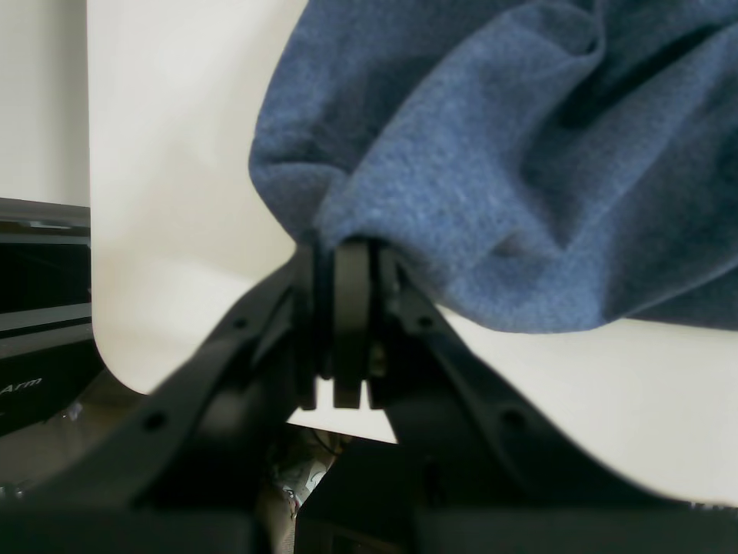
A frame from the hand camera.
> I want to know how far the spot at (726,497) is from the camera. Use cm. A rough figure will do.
It's 19 cm away.
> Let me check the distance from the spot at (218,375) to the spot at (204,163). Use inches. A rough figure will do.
Roughly 9 in.
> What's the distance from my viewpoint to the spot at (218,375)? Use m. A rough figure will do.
Estimated at 0.07 m.
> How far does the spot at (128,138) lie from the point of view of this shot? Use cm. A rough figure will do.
Maybe 27 cm.
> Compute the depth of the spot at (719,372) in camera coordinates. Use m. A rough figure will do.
About 0.19 m.
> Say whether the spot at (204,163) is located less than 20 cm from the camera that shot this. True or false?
false
